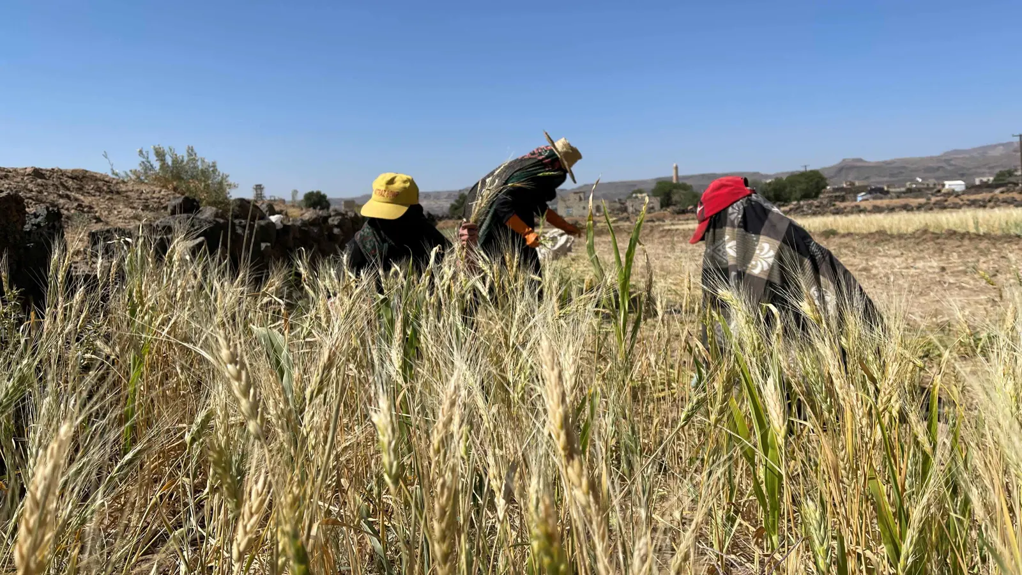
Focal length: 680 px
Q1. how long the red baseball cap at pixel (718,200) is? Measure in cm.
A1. It's about 32cm long.

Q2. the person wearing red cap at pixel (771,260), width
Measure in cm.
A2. Just about 52cm.

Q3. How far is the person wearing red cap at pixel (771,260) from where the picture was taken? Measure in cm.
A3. Maybe 240cm.

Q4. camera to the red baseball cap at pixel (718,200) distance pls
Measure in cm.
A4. Approximately 261cm.

